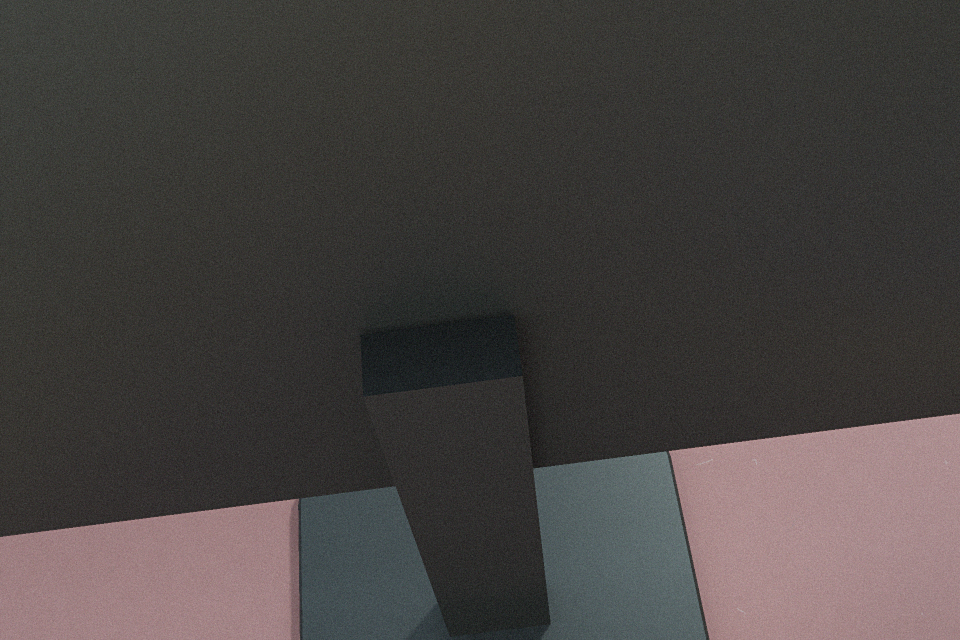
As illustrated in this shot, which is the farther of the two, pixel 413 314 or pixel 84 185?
pixel 413 314

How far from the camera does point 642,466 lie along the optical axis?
0.660 meters

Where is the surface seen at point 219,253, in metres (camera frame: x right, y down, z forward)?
(-0.082, -0.021, 0.358)

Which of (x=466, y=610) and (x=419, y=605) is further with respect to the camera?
(x=419, y=605)

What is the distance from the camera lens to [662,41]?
301 mm

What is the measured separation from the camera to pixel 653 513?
0.643 meters

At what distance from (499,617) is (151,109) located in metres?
0.375

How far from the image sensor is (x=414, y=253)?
1.208ft

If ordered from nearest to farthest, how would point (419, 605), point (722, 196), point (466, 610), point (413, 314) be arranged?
point (722, 196) → point (413, 314) → point (466, 610) → point (419, 605)

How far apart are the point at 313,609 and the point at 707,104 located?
41.0cm

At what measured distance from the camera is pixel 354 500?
664mm

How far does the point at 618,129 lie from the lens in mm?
328

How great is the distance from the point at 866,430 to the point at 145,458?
418mm

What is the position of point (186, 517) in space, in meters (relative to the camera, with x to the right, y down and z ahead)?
(-0.175, 0.118, 0.679)

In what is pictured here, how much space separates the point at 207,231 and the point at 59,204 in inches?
1.70

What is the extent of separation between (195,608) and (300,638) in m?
0.068

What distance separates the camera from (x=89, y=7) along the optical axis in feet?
0.896

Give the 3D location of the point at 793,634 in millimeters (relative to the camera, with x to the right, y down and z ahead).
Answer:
(168, 169, 610)

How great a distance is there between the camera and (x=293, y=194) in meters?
0.338

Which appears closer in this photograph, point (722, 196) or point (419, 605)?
point (722, 196)

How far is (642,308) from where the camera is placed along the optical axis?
40.9 cm

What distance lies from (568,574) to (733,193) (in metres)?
0.326

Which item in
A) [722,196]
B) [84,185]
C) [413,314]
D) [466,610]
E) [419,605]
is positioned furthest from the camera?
[419,605]
